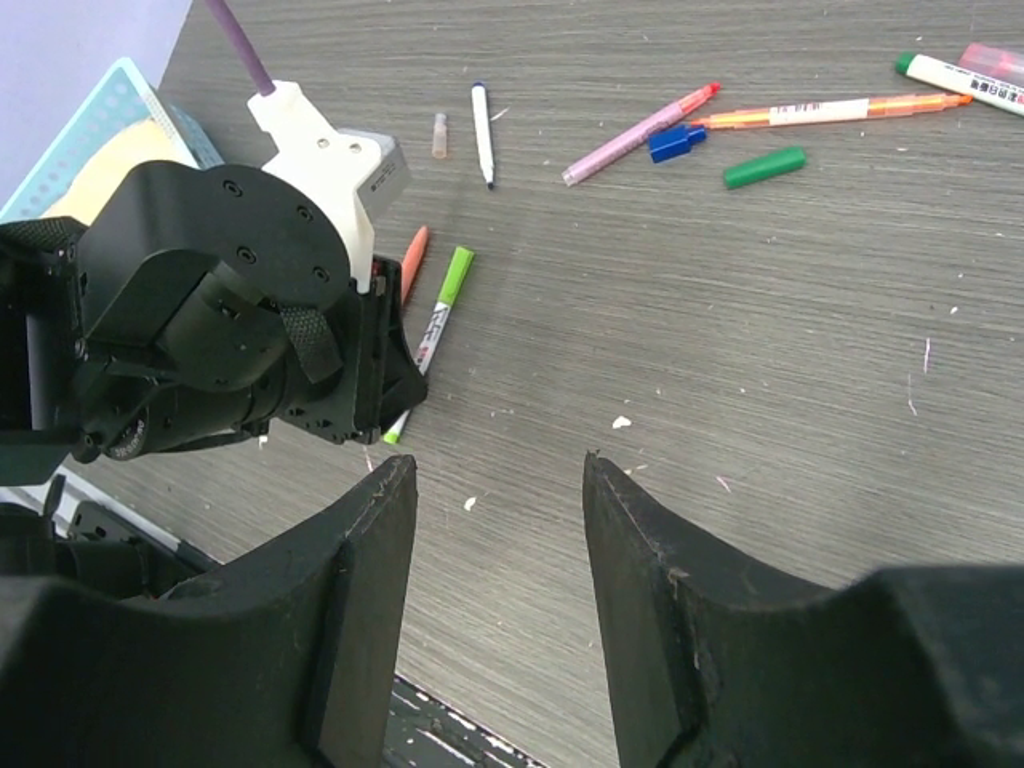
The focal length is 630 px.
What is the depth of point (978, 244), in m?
0.300
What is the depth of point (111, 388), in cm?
21.3
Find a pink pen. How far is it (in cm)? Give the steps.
Pixel: (677, 111)
Edges: (565, 180), (719, 85)
Size in pixels = sqrt((719 - 565)^2 + (180 - 85)^2) = 181 px
True size: about 10.5 cm
Distance = focal length * true size / size in pixels = 630 * 10.5 / 181 = 36.5 cm
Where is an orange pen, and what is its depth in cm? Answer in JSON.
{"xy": [933, 103], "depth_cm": 31.5}
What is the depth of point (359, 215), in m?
0.284
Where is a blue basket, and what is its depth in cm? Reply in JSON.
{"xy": [122, 100], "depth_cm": 53.8}
